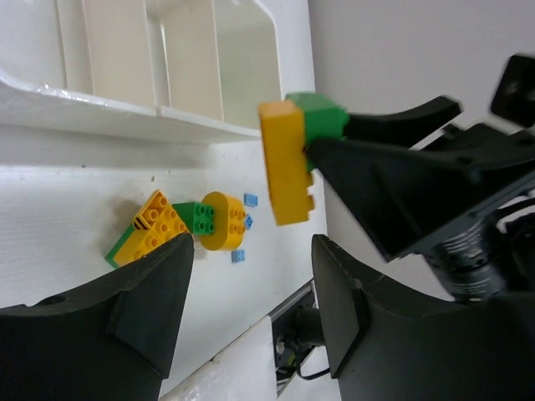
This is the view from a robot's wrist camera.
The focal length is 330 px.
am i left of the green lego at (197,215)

Nope

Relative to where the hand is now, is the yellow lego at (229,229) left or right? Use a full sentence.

With respect to the fingers, the yellow lego at (229,229) is located on the left.

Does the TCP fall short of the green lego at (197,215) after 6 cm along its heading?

Yep

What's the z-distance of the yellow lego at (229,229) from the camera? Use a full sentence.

The yellow lego at (229,229) lies at roughly 34.0 cm from the camera.

